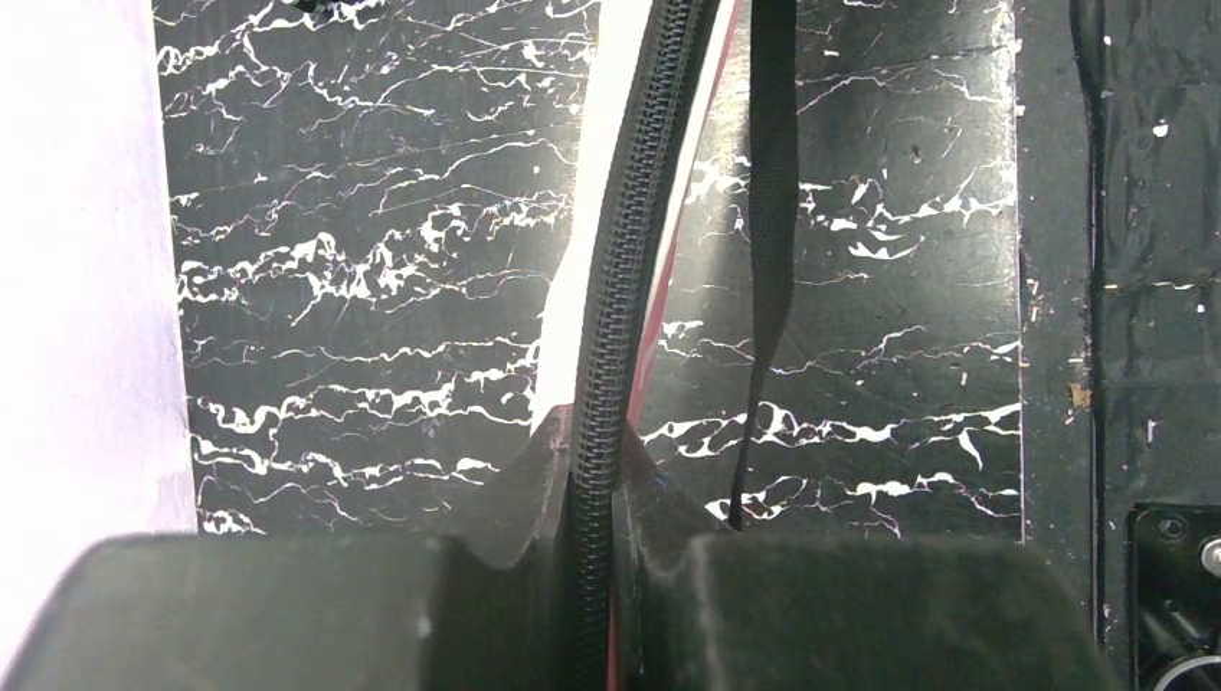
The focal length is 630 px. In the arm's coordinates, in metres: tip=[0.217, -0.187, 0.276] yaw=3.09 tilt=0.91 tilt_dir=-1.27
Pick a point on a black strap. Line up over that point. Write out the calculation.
Black strap: at (782, 128)
Where the gripper would land: (769, 364)
Offset right in the picture ≈ 0.007 m
Offset up in the picture ≈ 0.143 m
Picture right, in the arm's axes = (cos(yaw), sin(yaw)) = (cos(3.09), sin(3.09)) = (-0.999, 0.052)
Picture up, in the arm's axes = (-sin(yaw), cos(yaw)) = (-0.052, -0.999)
Move = offset right × picture right + offset up × picture up = 0.007 × (-0.999, 0.052) + 0.143 × (-0.052, -0.999) = (-0.014, -0.142) m
Goal = tip + move = (0.217, -0.187) + (-0.014, -0.142) = (0.203, -0.329) m
Length of the move = √((-0.014)² + (-0.142)²) = 0.143 m
Already lined up (within 0.02 m)? 0.143 ≥ 0.02, so no
